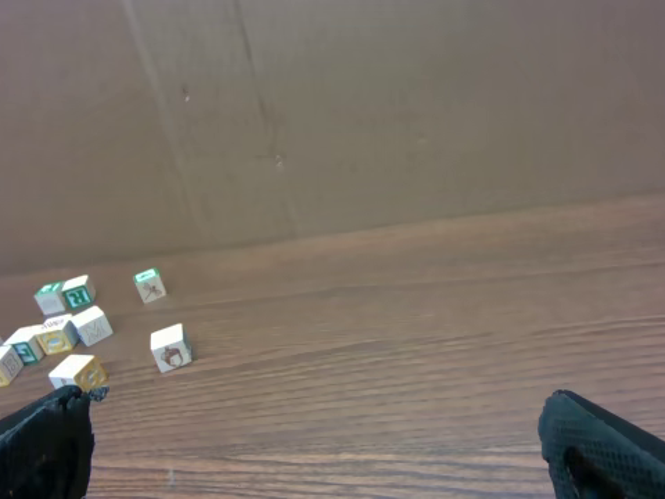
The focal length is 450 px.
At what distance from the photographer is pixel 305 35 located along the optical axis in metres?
0.53

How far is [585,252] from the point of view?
1.533ft

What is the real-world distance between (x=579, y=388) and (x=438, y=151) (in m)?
0.34

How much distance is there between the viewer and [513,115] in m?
0.54

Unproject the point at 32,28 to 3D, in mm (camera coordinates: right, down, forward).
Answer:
(-389, -286, 571)

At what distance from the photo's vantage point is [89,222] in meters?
0.70

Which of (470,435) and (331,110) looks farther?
(331,110)

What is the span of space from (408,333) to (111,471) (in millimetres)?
259

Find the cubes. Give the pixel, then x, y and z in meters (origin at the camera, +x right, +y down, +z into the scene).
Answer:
(63, 333), at (-0.294, 0.091, 0.484)

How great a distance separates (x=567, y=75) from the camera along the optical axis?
51.5cm

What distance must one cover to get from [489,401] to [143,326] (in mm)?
381

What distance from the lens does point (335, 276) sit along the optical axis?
1.732 ft

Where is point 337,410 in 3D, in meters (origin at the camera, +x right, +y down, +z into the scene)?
(0.004, 0.122, 0.339)

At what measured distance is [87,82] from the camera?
0.59 metres

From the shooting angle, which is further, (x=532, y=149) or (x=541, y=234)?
(x=532, y=149)

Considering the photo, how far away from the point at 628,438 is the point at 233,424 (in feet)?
1.04

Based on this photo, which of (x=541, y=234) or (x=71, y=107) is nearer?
(x=541, y=234)

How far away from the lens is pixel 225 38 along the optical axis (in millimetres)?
543
